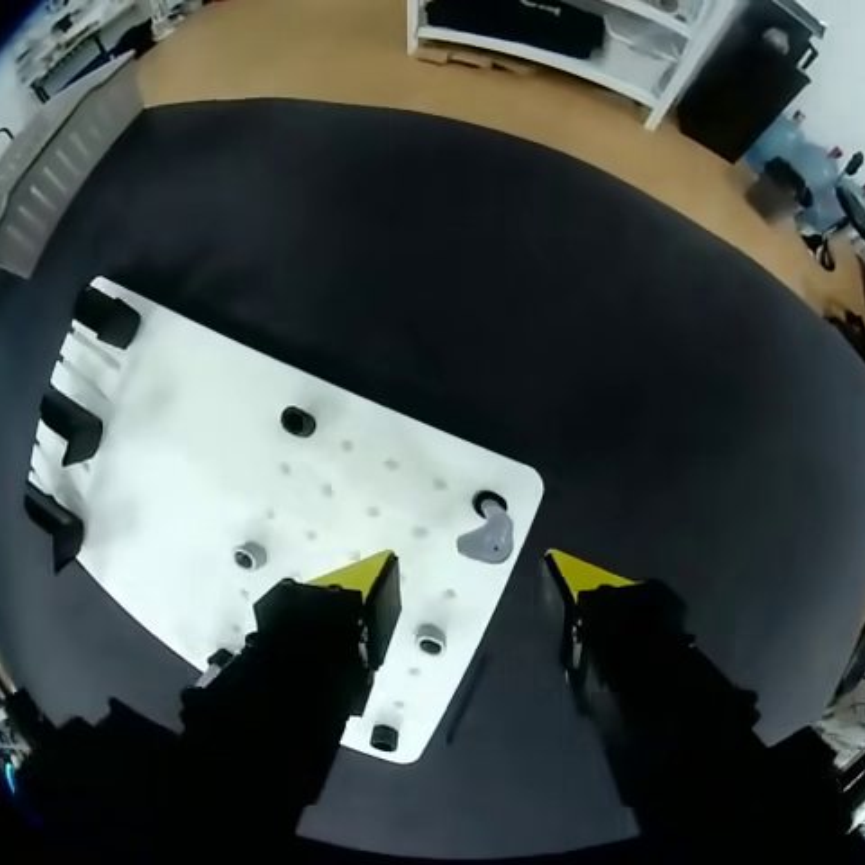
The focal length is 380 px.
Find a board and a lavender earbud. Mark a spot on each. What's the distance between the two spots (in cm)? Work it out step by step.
Board: pixel (181, 451), depth ≈ 13.3 cm
Lavender earbud: pixel (489, 536), depth ≈ 11.8 cm
Offset across the image ≈ 14.1 cm
Depth offset = 13.3 - 11.8 = 1.5 cm
Straight-line distance = sqrt(offset across the image^2 + depth offset^2) = sqrt(14.1^2 + 1.5^2) = 14.2 cm
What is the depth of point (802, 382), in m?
0.191
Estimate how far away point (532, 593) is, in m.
0.152
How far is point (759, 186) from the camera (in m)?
1.121
